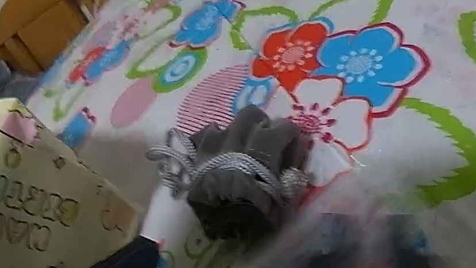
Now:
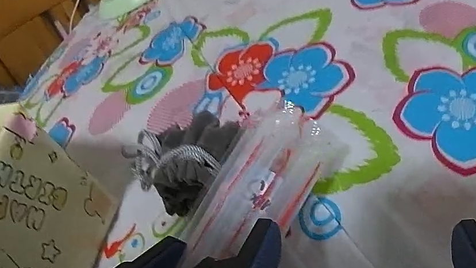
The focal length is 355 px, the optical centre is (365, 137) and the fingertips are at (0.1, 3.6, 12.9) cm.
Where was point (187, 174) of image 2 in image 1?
[233, 191]
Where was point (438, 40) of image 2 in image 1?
out of view
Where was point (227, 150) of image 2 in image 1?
[283, 159]
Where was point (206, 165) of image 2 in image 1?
[257, 179]
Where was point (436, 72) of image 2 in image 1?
out of view
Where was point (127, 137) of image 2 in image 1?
[154, 134]
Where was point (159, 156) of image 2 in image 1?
[194, 164]
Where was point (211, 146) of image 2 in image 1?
[262, 153]
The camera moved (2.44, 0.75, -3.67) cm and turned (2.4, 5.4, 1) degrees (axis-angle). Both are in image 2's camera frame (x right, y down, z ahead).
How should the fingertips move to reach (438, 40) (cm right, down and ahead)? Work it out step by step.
In image 1: out of view, so can't triangulate
Depth ≈ 24.8 cm
Right of the camera ≈ 5.4 cm
Down from the camera ≈ -7.0 cm
Offset = (right, down, depth) - fingertips = (5.4, -7.0, 24.8) - (0.1, 3.6, 12.9) = (5.3, -10.6, 11.9) cm
Is that point where the fingertips would close? no
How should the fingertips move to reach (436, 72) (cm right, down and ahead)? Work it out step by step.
In image 1: out of view, so can't triangulate
Depth ≈ 22.7 cm
Right of the camera ≈ 4.7 cm
Down from the camera ≈ -4.3 cm
Offset = (right, down, depth) - fingertips = (4.7, -4.3, 22.7) - (0.1, 3.6, 12.9) = (4.6, -7.9, 9.8) cm
Is that point where the fingertips would close? no
